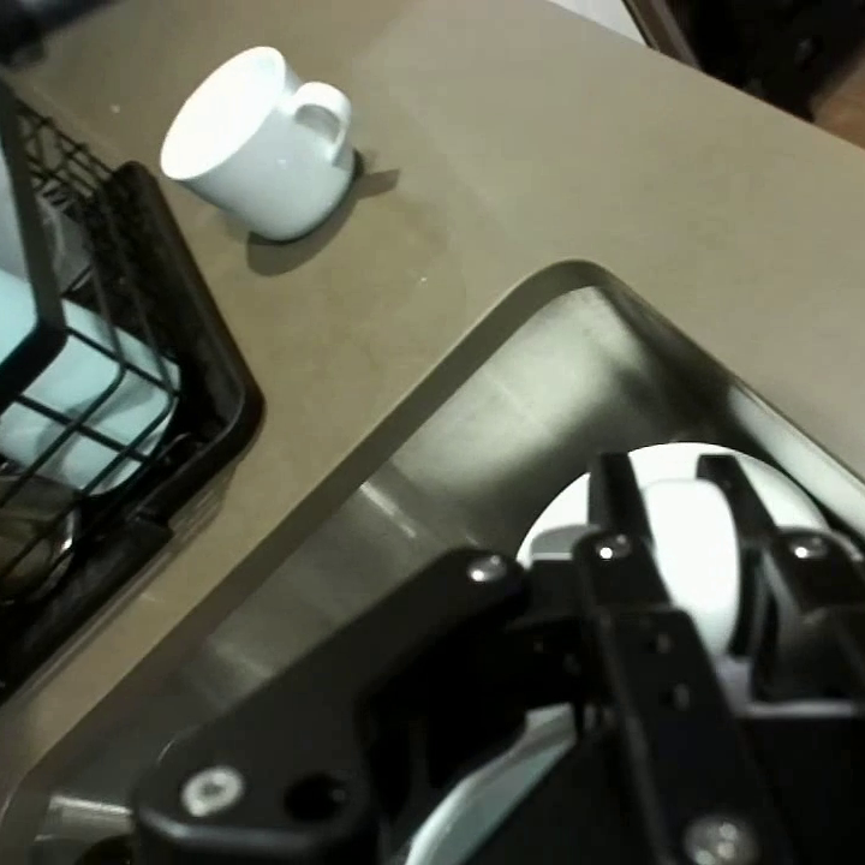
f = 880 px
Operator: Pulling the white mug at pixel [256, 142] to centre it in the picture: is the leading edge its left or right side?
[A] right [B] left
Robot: [A] right
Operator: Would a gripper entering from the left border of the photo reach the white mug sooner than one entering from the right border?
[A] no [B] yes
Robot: [B] yes
